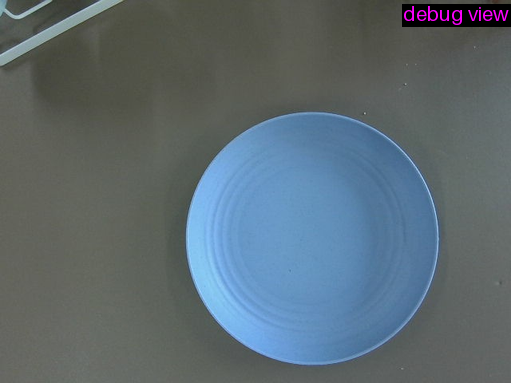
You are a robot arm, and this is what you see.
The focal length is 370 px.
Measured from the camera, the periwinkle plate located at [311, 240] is 0.357 m away.
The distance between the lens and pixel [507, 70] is 0.361 m.
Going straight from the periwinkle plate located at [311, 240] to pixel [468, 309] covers 0.166 m.
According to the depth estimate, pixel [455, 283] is 0.358 m from the camera.
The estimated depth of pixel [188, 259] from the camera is 0.340 m.
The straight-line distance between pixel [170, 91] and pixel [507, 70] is 0.330 m.
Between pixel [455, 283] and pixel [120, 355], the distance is 0.331 m.
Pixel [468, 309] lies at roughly 0.357 m from the camera.
